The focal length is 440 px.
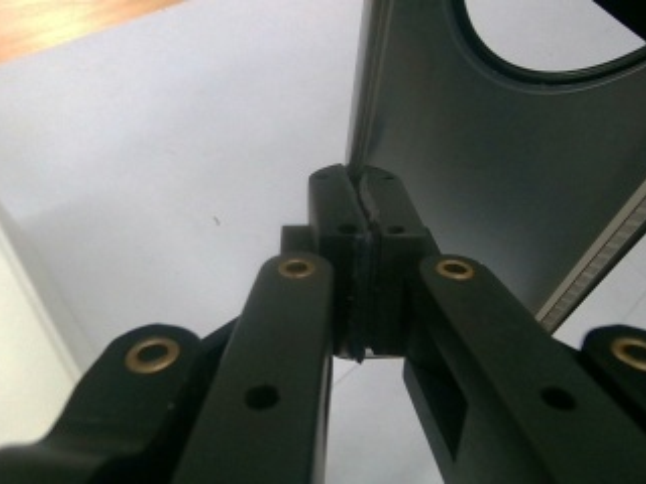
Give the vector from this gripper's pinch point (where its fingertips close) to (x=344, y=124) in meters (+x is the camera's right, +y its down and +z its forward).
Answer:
(0.011, -0.082, 0.215)

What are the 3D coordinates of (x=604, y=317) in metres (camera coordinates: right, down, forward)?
(0.187, 0.051, 0.291)

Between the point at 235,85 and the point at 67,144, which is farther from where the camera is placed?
the point at 235,85

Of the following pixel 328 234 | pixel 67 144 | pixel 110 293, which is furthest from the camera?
pixel 67 144

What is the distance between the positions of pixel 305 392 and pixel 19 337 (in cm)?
22.4

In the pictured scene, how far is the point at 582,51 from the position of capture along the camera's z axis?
0.42 meters

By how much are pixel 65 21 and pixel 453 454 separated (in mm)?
416

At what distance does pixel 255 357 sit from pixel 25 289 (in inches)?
4.75

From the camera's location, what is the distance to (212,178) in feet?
0.93

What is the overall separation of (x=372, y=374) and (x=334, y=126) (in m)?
0.18

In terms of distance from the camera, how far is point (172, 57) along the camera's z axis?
1.055 feet

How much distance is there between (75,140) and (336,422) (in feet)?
0.77

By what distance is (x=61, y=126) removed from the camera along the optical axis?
0.28m

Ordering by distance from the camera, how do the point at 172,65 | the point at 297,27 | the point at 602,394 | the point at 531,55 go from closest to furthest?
the point at 602,394
the point at 172,65
the point at 297,27
the point at 531,55

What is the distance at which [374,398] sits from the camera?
240 millimetres

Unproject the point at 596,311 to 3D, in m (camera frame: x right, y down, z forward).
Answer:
(0.183, 0.047, 0.292)

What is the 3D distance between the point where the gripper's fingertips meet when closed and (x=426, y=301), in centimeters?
3.9

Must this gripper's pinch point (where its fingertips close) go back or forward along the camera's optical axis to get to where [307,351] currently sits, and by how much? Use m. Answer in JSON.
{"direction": "back", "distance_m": 0.047}

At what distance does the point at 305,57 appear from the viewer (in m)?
0.35

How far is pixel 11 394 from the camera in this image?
20.7 cm

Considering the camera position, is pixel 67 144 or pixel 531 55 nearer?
pixel 67 144

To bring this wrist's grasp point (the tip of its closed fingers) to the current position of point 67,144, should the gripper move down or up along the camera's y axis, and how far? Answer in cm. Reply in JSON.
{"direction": "up", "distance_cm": 5.7}

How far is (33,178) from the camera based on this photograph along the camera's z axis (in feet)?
0.85

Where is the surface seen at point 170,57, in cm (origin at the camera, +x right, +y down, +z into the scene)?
(-11.3, -13.6, 32.1)

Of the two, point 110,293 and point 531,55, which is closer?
point 110,293

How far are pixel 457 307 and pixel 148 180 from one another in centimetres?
24.7

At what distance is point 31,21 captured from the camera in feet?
1.12
